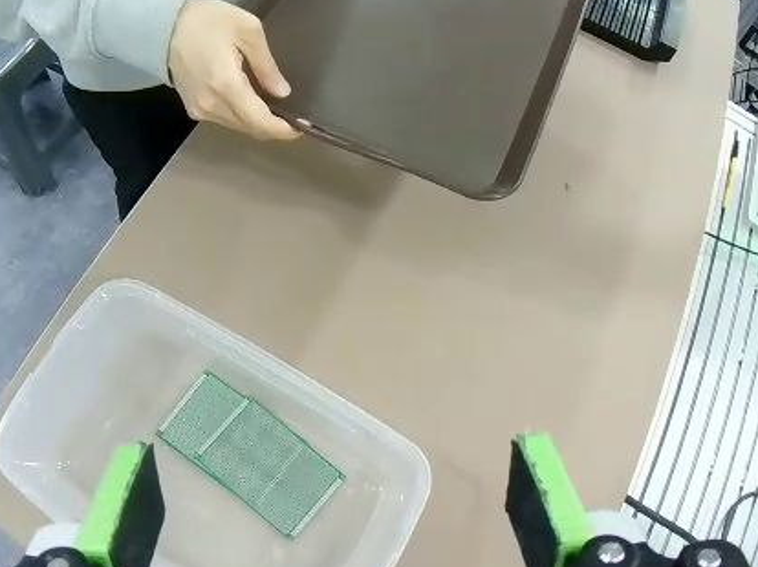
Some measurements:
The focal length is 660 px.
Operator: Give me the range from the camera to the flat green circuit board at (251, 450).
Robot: 58.4 centimetres or so.
